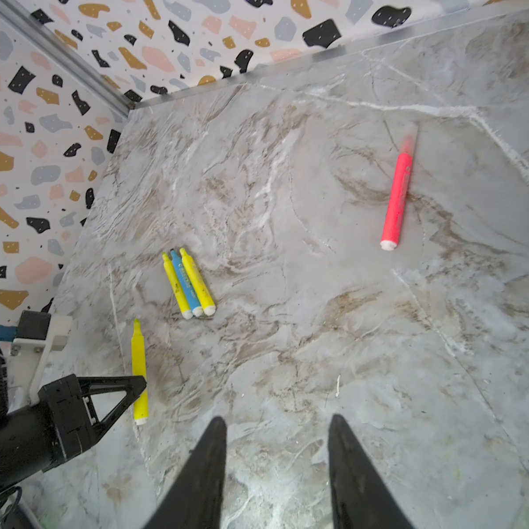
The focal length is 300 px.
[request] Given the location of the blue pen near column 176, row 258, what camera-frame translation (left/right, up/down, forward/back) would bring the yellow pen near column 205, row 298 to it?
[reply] 5.7 centimeters left; 5.0 centimeters up; 5.5 centimeters forward
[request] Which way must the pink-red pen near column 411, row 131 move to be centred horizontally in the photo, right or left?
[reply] Left
